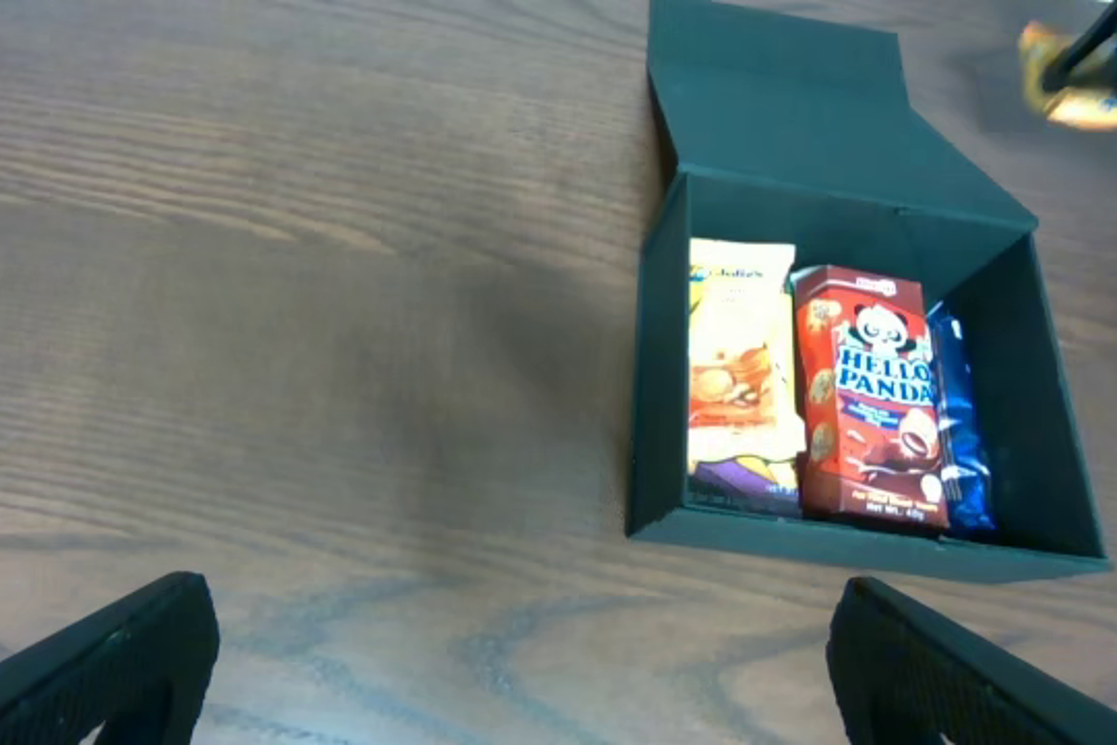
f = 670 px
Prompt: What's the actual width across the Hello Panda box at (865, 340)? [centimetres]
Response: 6.7 cm

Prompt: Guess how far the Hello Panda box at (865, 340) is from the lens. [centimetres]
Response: 35.8 cm

